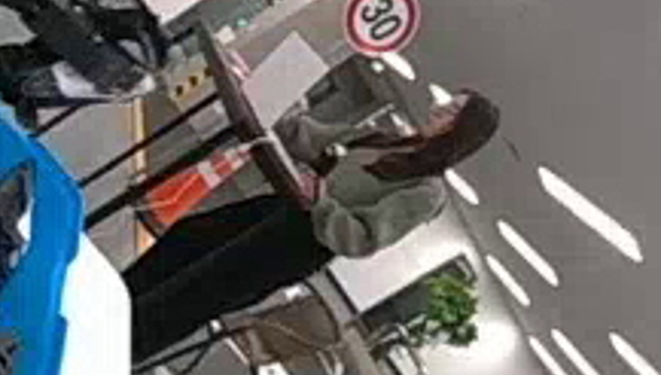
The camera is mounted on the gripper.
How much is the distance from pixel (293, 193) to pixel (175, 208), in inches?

Roughly 69.8in in a straight line.

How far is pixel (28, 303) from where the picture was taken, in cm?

The depth is 48.2cm.

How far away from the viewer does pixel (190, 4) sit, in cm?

Pixel (190, 4) sits about 728.2cm away.

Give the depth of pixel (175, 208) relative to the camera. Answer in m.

Maybe 3.498m.

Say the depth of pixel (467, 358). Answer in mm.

7827mm from the camera.

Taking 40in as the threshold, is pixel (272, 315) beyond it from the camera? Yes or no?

Yes.

